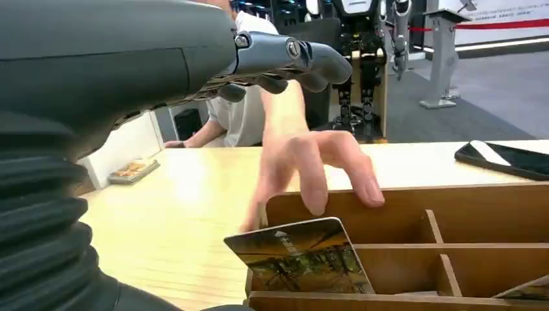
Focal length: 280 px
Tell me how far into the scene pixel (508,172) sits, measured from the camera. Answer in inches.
about 16.1 inches
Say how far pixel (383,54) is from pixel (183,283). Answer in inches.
about 79.7 inches
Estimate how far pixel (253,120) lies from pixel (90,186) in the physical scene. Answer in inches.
about 17.8 inches
